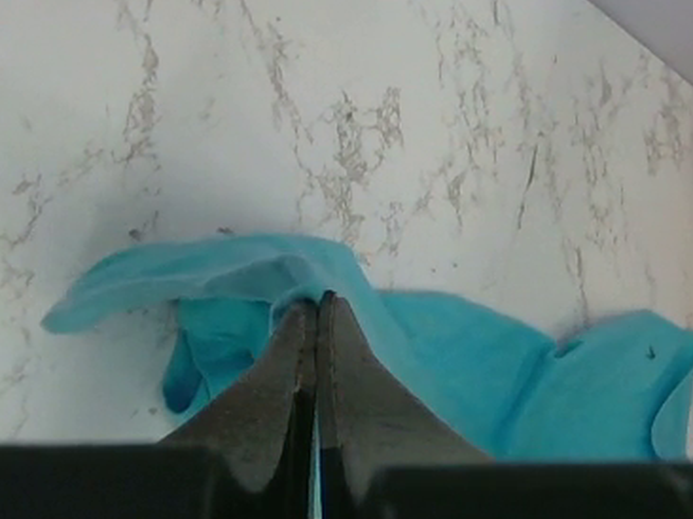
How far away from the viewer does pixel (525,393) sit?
Looking through the camera, pixel (525,393) is about 0.60 m away.
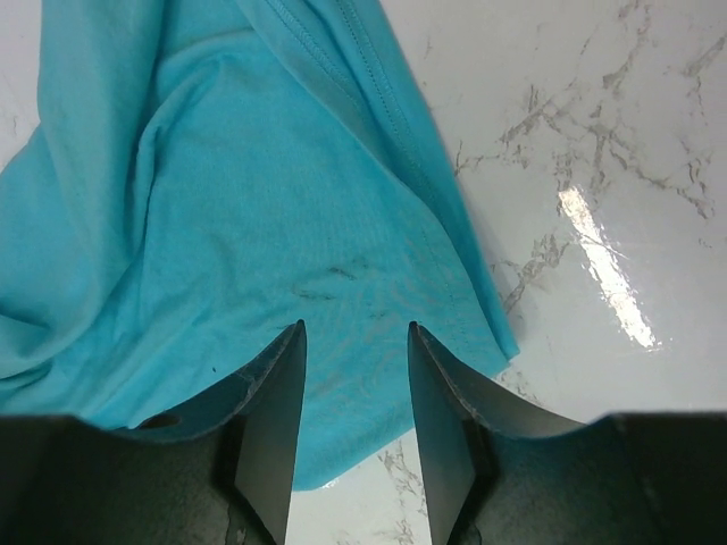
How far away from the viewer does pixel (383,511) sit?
Looking through the camera, pixel (383,511) is about 0.25 m away.
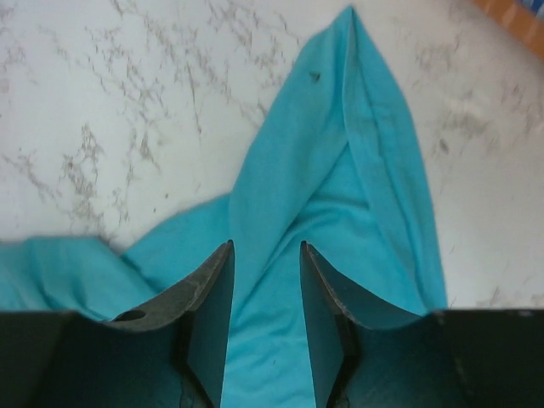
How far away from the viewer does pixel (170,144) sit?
Looking through the camera, pixel (170,144) is about 0.38 m away.
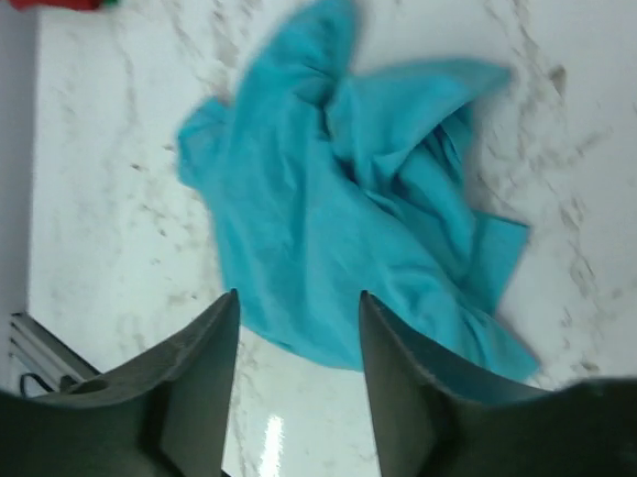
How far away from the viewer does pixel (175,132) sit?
Looking through the camera, pixel (175,132) is about 0.44 m away.
